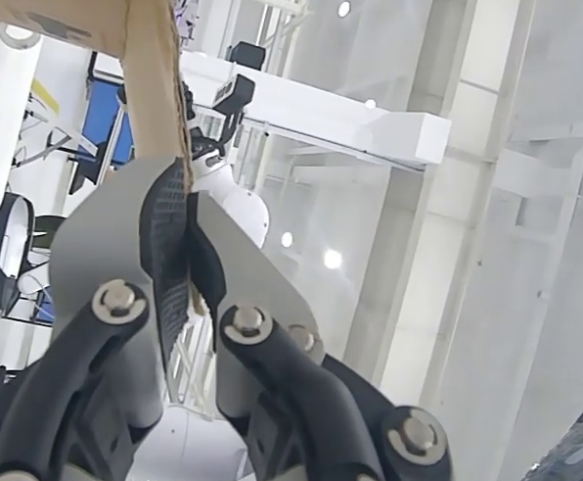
- Please identify which of pixel (565,240) and pixel (453,331) is nearest the camera. Tell me briefly.
- Pixel (565,240), I think.
- Pixel (287,213) and pixel (399,34): which is further from the camera? Tell me briefly.
- Pixel (287,213), by depth.
- Depth to pixel (551,115), please. [m] Tell me briefly.
- Its depth is about 4.98 m.
- Tell me how far into the scene pixel (434,55) sits, measured from the camera. [m] Tell me briefly.
- Approximately 5.40 m.
- Where along the depth axis is pixel (433,369), counting from the camera, in m? Tell me briefly.
- About 5.69 m.
- How far would I have to move to get from pixel (433,369) to pixel (453,331) in a straight line, in m? Tell me briefly.
- Roughly 0.49 m in a straight line.
